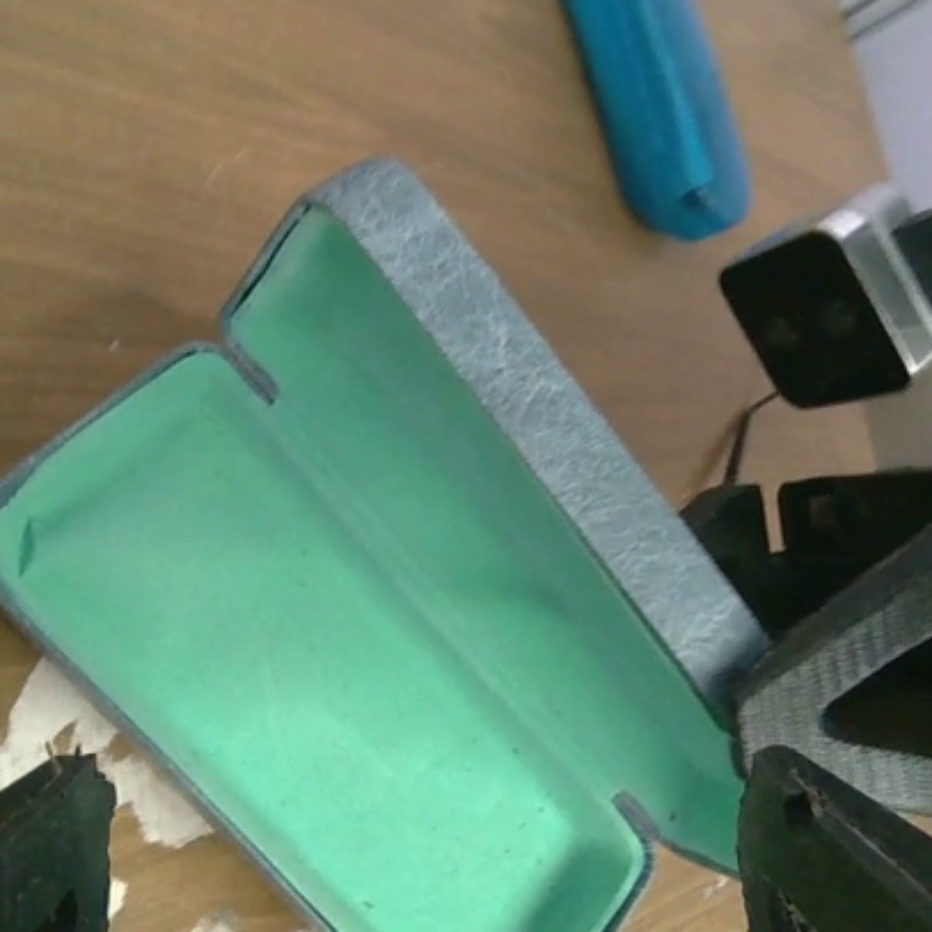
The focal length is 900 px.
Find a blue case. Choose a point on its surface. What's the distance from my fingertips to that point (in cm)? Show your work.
Where the fingertips would meet: at (425, 810), depth ≈ 9.5 cm
Blue case: at (667, 122), depth ≈ 36.2 cm
Ahead = object depth − fingertip depth = 36.2 − 9.5 = 26.7 cm
Right of the fingertips ≈ 10.0 cm
Down from the fingertips ≈ -18.2 cm
Straight-line distance = √(ahead² + right² + down²) = √(26.7² + 10.0² + (-18.2)²) = 33.8 cm
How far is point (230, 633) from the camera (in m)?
0.187
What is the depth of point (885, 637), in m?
0.143
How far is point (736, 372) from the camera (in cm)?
41.8
